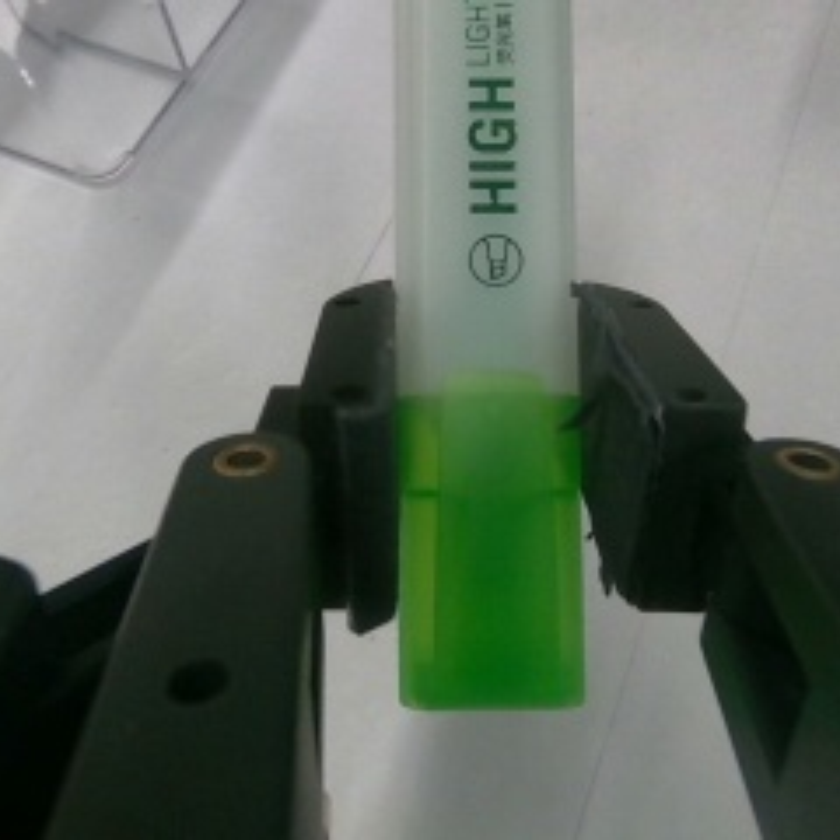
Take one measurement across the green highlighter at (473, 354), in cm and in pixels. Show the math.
Physical size ≈ 2.1 cm
Edge pixels: (401, 355), (576, 353)
Apparent size = √((576 - 401)² + (355 - 353)²) = 175 px
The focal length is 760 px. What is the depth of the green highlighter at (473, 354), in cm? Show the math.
Depth = focal length · physical size / apparent size = 760 · 2.1 / 175 = 9.1 cm
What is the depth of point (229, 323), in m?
0.189
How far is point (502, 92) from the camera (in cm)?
9.2
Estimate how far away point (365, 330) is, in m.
0.095
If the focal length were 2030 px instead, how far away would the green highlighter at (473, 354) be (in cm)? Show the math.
Depth = focal length · physical size / apparent size = 2030 · 2.1 / 175 = 24.4 cm
